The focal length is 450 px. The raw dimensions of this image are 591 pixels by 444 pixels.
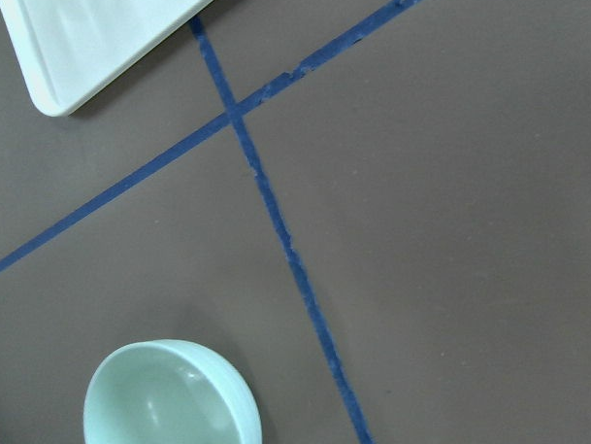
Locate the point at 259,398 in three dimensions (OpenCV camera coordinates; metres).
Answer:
(-0.026, 0.127, 0.325)

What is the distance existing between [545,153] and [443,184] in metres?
0.055

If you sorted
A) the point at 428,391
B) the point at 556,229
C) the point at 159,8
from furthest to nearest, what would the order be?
the point at 159,8 → the point at 428,391 → the point at 556,229

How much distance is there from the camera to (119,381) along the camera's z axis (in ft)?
1.066

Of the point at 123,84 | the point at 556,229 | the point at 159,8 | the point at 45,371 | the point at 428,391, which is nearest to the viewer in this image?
the point at 556,229

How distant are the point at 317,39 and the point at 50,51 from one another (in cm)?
25.0

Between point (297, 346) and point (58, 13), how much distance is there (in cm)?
34.2

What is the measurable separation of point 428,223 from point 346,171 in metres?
0.061

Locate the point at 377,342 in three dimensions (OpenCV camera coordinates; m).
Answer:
(0.053, 0.077, 0.286)

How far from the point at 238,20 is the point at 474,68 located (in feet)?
0.536

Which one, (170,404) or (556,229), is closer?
(556,229)

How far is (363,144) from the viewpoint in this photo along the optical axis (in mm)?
281

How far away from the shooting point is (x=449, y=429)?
0.888 feet

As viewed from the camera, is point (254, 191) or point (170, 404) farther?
point (170, 404)

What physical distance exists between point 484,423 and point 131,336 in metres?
0.271

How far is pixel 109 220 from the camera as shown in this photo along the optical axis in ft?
1.235

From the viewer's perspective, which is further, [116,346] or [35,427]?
[35,427]

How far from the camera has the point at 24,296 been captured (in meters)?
0.429

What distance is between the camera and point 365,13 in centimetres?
27.6

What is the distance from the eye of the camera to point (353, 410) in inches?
11.63

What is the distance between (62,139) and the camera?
39.3cm

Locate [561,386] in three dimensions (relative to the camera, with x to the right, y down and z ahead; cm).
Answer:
(14.6, 9.0, 24.4)

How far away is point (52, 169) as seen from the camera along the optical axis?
0.401 meters
